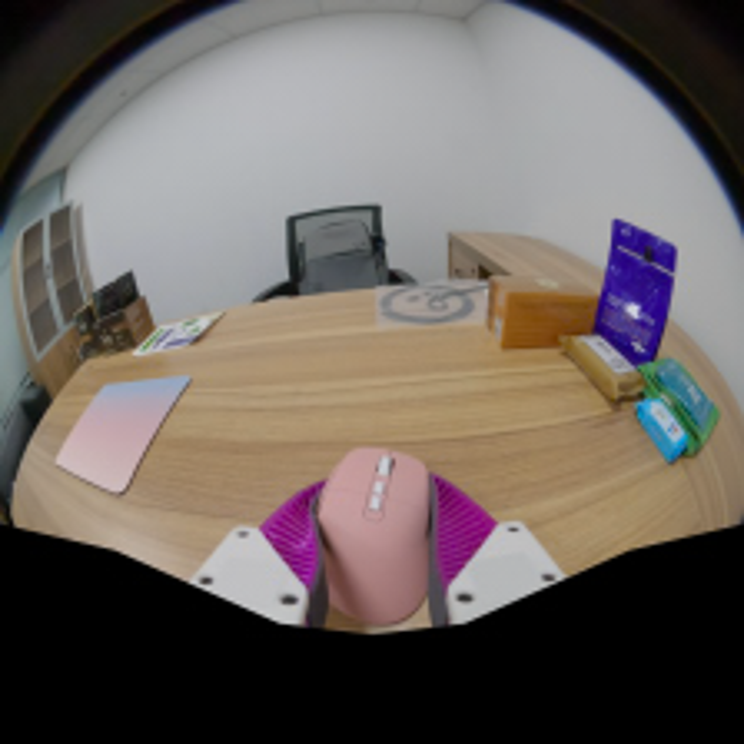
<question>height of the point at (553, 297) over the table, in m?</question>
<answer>0.070 meters</answer>
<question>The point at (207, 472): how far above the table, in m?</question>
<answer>0.000 meters</answer>
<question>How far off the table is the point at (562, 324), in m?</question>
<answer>0.034 meters</answer>
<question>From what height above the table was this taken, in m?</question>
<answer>0.185 meters</answer>
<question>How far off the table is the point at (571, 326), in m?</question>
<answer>0.030 meters</answer>
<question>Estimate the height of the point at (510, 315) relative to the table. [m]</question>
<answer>0.047 meters</answer>
